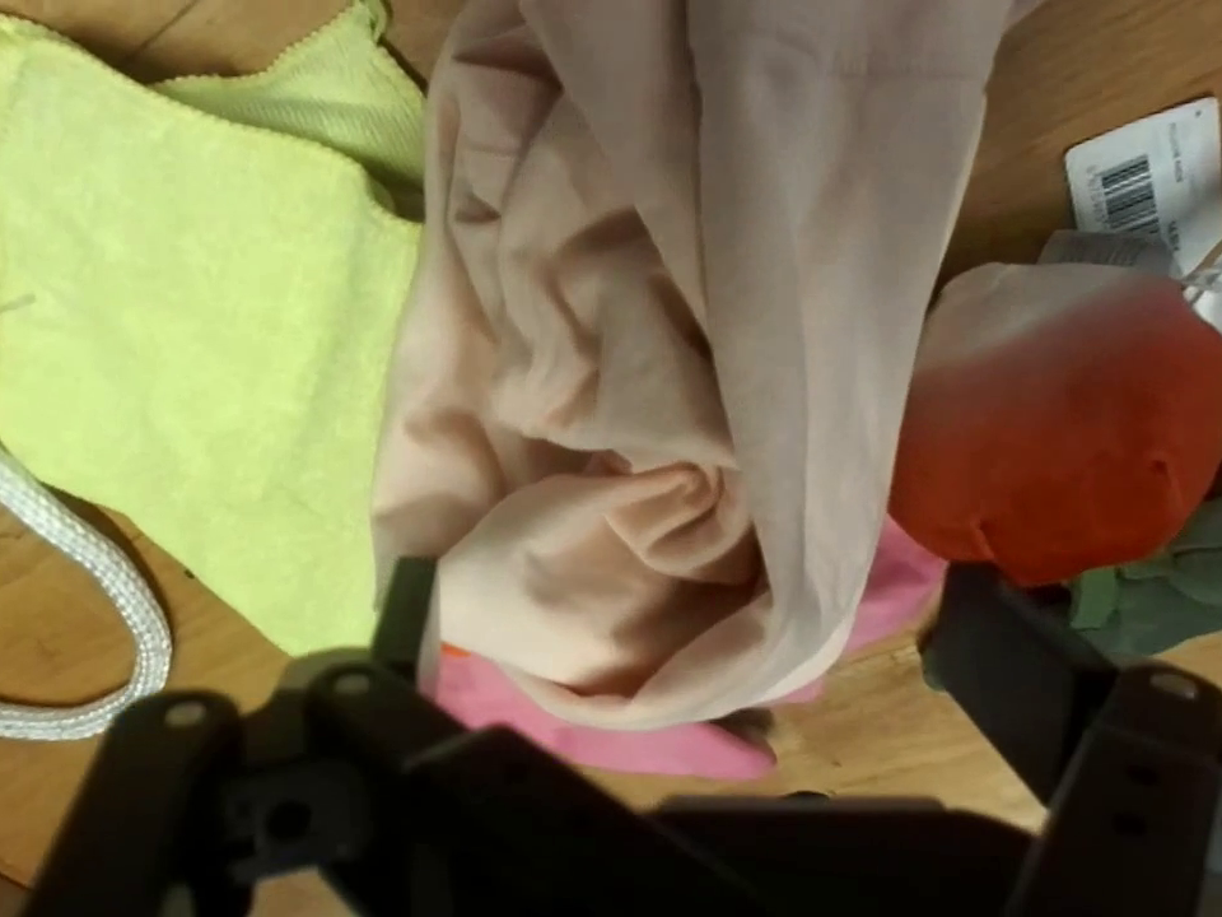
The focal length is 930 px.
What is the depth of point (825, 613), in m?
0.174
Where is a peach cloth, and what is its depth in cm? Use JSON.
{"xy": [700, 154], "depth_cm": 17.1}
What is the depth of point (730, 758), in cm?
35.5
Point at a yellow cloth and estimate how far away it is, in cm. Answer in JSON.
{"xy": [197, 237], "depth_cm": 24.0}
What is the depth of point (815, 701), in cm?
37.4
